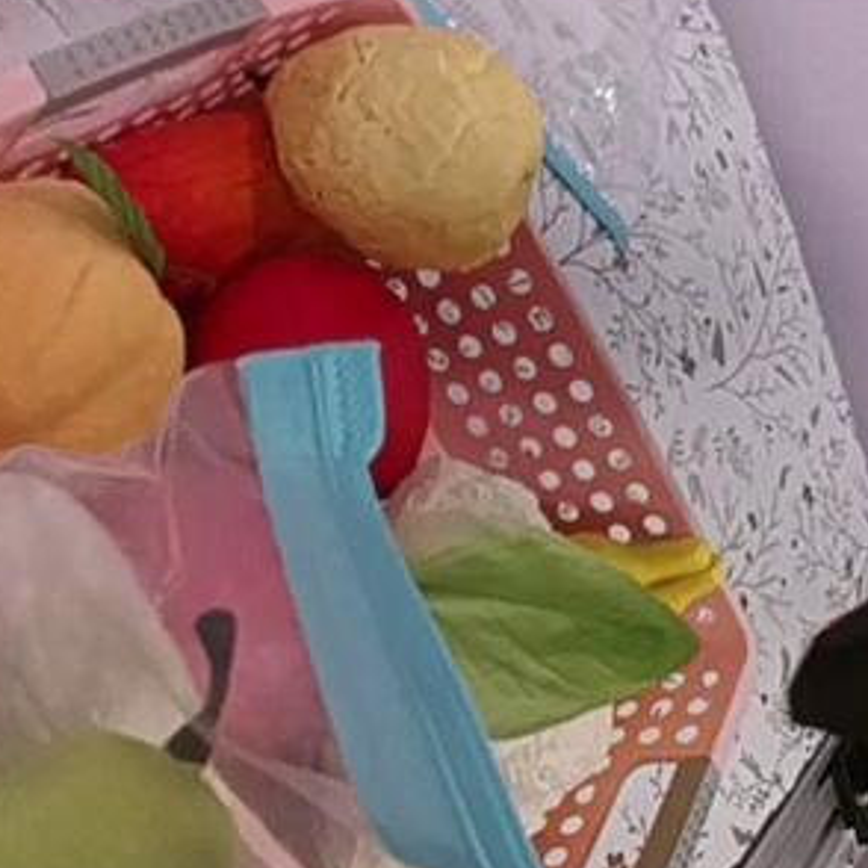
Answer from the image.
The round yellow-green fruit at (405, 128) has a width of 7 cm.
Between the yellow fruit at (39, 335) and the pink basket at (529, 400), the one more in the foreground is the yellow fruit.
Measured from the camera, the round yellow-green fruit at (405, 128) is 25 cm away.
